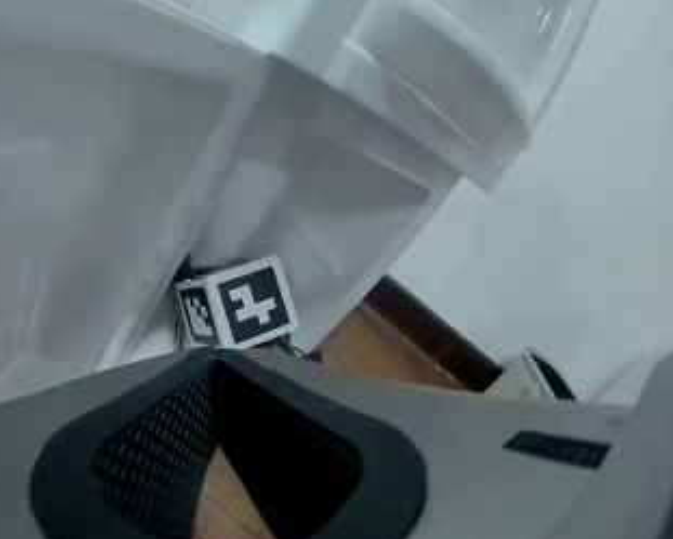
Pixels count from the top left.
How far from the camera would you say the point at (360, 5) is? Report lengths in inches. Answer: 5.1 inches
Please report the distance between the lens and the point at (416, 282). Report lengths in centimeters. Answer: 89.7 centimeters
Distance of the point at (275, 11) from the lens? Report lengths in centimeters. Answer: 12.5 centimeters
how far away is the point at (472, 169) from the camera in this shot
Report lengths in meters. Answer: 0.289 meters
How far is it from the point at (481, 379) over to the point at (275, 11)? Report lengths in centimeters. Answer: 105.1 centimeters
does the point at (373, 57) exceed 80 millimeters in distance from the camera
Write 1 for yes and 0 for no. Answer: 1
